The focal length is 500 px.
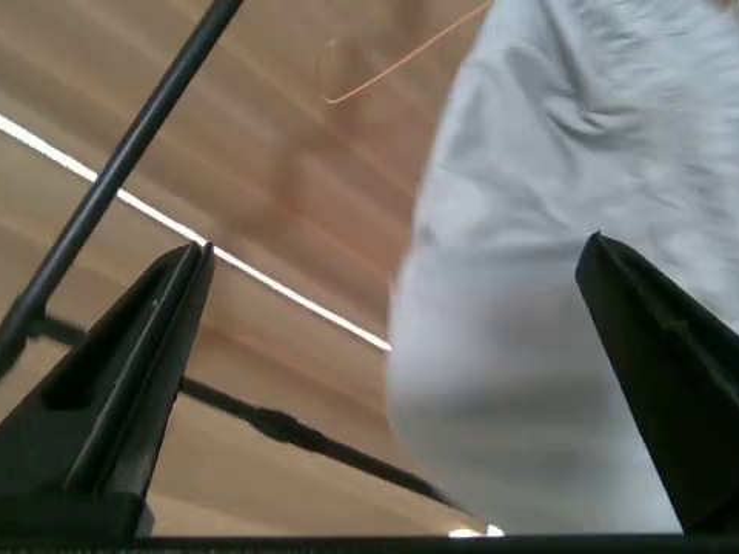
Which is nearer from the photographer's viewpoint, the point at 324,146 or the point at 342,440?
the point at 324,146

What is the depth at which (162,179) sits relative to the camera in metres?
0.731

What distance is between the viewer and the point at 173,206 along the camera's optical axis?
74.1 centimetres

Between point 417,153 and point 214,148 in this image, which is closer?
point 214,148

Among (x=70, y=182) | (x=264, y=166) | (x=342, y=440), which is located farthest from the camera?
(x=342, y=440)

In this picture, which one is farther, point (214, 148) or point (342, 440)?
point (342, 440)

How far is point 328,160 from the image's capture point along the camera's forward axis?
2.783 feet

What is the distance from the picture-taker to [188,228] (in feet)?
2.485

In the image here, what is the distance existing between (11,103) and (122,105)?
0.131 m

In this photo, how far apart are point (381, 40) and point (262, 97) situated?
22.7 cm

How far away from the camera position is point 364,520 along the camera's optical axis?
1.130 m

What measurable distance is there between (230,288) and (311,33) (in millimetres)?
421

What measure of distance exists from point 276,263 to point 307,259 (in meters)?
0.061

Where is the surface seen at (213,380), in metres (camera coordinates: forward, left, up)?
(0.853, 0.265, -0.177)

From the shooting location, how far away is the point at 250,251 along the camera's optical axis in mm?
815

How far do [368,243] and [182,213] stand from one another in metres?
0.339

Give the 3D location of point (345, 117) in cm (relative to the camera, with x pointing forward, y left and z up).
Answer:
(84.8, 4.0, 26.7)

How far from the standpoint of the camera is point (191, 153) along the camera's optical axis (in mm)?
754

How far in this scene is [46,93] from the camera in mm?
654

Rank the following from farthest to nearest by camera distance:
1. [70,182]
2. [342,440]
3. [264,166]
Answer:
1. [342,440]
2. [264,166]
3. [70,182]

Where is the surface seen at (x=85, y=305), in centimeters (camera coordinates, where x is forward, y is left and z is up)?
(73.9, 42.1, -4.2)

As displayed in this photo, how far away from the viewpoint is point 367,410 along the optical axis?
3.484ft

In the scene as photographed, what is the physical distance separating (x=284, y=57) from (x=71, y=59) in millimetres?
292
